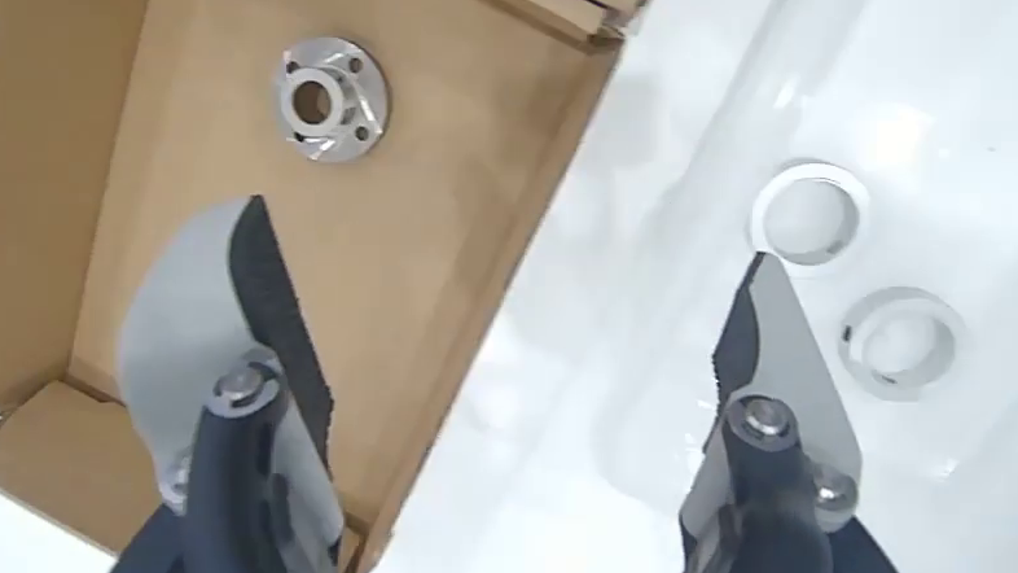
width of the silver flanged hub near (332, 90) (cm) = 5
